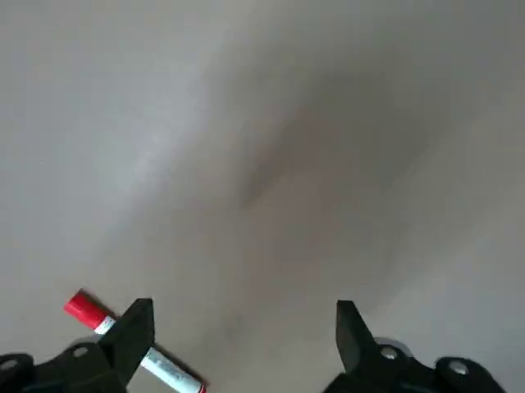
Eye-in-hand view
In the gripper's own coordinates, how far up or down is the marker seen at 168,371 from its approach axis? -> down by 4.4 in
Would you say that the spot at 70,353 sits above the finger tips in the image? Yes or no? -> no
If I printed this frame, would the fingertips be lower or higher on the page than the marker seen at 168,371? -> higher
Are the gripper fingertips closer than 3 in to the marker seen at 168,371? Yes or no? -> no
